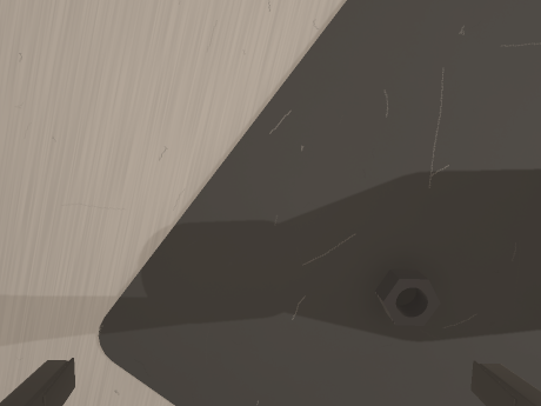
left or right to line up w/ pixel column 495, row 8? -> right
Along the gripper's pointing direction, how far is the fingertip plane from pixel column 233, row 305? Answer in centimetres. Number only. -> 5.5
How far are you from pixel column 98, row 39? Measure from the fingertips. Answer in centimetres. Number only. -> 13.3
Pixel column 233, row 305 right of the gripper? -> no
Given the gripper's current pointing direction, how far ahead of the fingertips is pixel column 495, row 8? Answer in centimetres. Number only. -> 4.8
